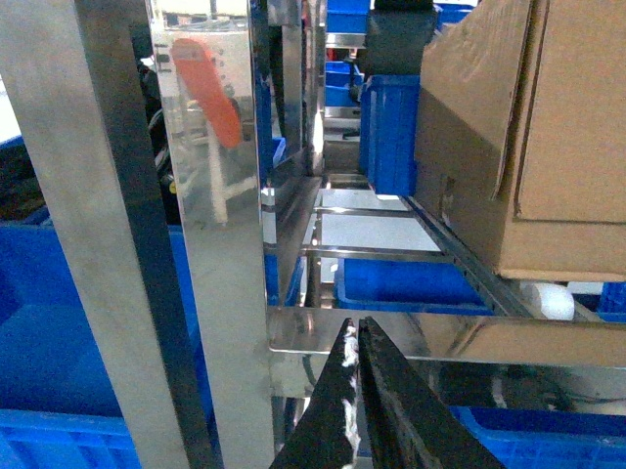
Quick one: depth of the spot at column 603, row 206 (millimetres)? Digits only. 249
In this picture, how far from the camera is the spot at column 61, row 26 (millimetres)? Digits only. 132
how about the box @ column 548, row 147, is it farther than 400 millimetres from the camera No.
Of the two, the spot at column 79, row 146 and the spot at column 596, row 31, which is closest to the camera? spot at column 79, row 146
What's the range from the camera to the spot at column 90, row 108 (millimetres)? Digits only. 150
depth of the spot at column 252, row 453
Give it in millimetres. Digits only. 237
